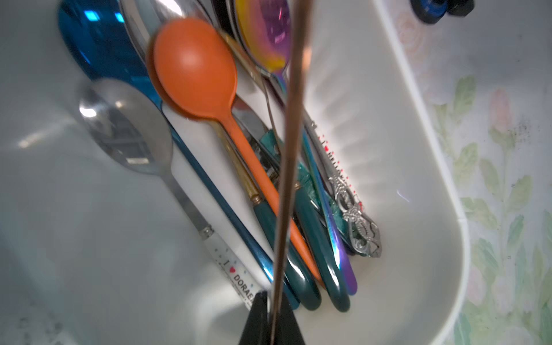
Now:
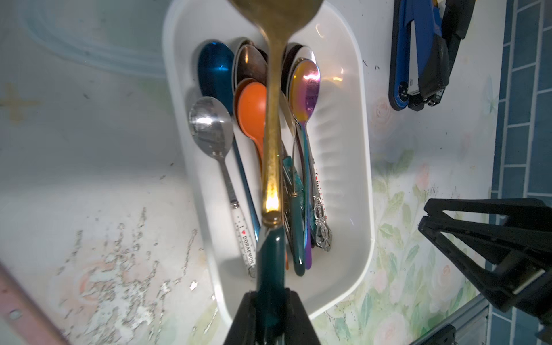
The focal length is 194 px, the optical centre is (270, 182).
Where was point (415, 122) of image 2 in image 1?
[465, 34]
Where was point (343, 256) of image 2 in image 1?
[405, 272]
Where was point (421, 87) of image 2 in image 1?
out of view
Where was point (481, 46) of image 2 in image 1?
out of view
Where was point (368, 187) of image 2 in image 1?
[422, 142]
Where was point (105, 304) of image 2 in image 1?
out of view
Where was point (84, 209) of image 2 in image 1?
out of view
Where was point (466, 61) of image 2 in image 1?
out of view
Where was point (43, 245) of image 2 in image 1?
out of view
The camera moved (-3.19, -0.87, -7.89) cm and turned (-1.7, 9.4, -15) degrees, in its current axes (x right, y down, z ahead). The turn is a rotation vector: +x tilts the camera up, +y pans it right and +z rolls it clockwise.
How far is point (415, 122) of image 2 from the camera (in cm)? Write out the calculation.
In image 1: (465, 34)
Lens distortion: small, but non-square pixels can throw off triangulation
Estimated depth: about 32.6 cm
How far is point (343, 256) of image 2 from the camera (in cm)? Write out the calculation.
In image 1: (405, 272)
Lens distortion: small, but non-square pixels can throw off triangulation
Estimated depth: about 21.6 cm
